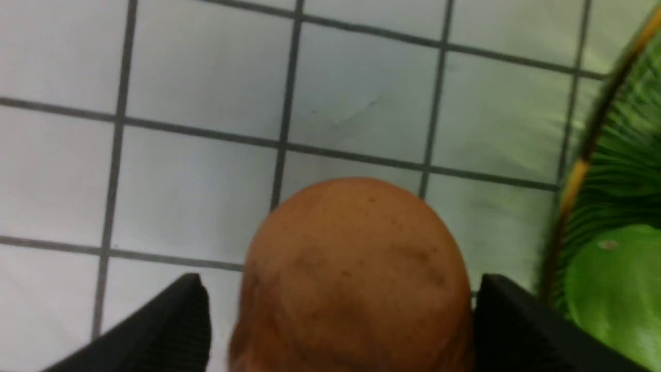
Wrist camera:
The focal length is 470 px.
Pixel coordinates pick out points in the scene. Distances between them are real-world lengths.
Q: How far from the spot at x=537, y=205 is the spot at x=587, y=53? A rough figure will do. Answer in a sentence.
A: They're about 0.06 m apart.
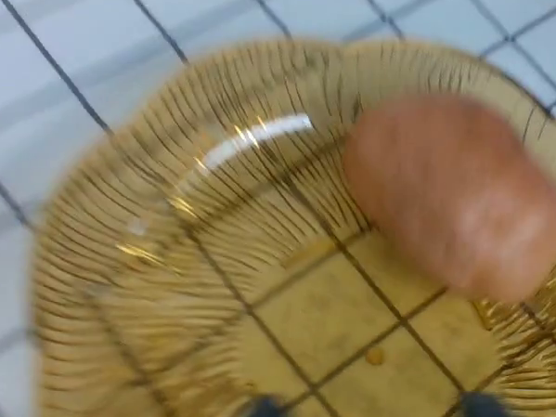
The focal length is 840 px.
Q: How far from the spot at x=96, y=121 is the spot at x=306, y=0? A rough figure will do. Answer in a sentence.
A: They're about 0.12 m apart.
